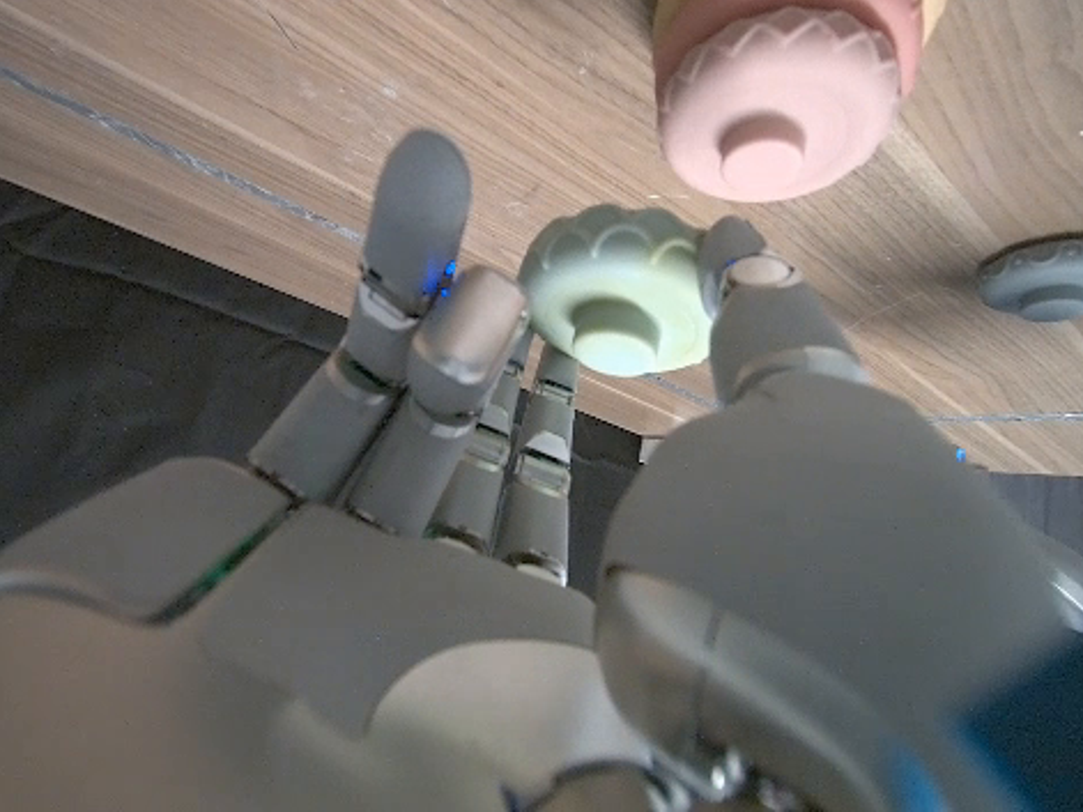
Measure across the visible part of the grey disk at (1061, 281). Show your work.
Actual span ≈ 4.5 cm
Opposite edges: (1054, 234), (1068, 318)
Span in the image = √((1068 - 1054)² + (318 - 234)²) = 85 px
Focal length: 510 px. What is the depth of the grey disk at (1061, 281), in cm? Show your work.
Distance from the camera = focal length · actual span / span in the image = 510 · 4.5 / 85 = 27.0 cm
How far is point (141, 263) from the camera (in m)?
0.59
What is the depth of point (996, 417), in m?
0.49
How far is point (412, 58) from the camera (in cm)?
25.7
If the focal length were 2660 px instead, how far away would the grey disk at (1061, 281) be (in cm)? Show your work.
Distance from the camera = focal length · actual span / span in the image = 2660 · 4.5 / 85 = 140.8 cm
